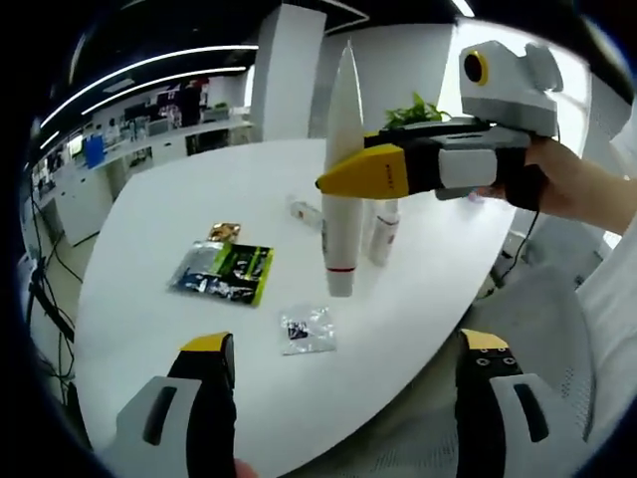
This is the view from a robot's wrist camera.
How far does the slim bottle at pixel (304, 211) lie from the point of view of this shot? [millimeters] Use a full sentence.
From where the picture was taken, the slim bottle at pixel (304, 211) is about 411 mm away.
What's the distance to the gold sachet at pixel (223, 231) from the camera position? [millimeters] Use a full sentence.
The camera is separated from the gold sachet at pixel (223, 231) by 359 mm.
Give me the depth of point (322, 69). [millimeters] Use a full sentence.
Seen from the camera, point (322, 69) lies at a depth of 2441 mm.
How far from the camera would you say the white tube at pixel (342, 229) is? [millimeters] Use a full sentence.
In this image, the depth of the white tube at pixel (342, 229) is roughly 137 mm.
Let me know the depth of point (319, 127). [millimeters] Use a full sentence.
The camera's distance to point (319, 127) comes out to 3015 mm.
does point (378, 398) exceed 370 mm in distance from the camera
no
How far off is point (298, 264) from whoever took this picture? [millimeters] Use a full sentence.
Along the camera's viewing axis, point (298, 264) is 323 mm out.
